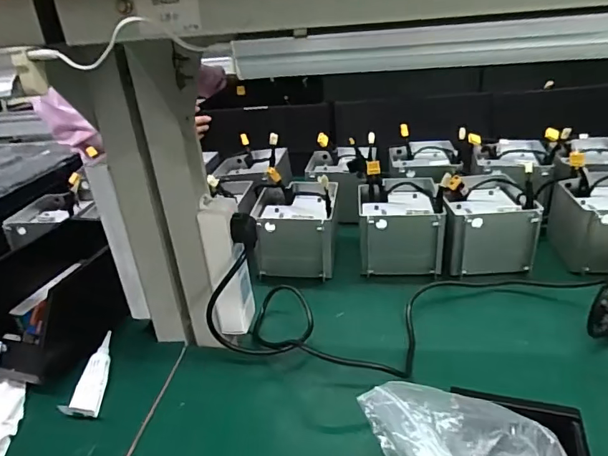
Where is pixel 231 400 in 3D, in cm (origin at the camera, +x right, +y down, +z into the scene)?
(-8.2, 19.6, 52.5)

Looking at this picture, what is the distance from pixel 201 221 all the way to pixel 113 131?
0.13m

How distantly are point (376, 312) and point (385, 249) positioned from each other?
10.7cm

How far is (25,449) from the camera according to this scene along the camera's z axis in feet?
1.59

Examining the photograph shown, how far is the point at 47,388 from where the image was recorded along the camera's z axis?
536 millimetres

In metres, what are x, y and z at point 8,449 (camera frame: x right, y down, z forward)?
(-0.314, 0.236, 0.489)

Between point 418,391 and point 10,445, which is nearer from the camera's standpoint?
point 418,391

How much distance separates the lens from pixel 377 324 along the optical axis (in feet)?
2.08

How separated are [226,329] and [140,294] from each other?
12.1 cm

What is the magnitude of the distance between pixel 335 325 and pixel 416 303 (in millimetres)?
116

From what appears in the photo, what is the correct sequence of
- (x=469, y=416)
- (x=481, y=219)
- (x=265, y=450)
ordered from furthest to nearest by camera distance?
(x=481, y=219), (x=265, y=450), (x=469, y=416)

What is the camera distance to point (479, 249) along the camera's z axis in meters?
0.69

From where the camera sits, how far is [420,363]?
22.23 inches

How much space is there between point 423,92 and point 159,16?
2.766 ft

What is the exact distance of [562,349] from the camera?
58.7 centimetres

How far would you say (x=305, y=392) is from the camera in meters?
0.54

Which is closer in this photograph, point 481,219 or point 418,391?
point 418,391

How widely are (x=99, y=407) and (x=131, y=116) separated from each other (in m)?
0.33

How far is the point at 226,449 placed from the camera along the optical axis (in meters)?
0.47

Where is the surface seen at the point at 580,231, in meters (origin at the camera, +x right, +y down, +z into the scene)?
(0.411, 0.006, 0.701)

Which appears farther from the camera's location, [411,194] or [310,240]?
[411,194]

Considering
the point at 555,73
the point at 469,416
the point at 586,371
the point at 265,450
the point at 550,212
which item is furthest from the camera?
the point at 555,73

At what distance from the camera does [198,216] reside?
0.52 meters
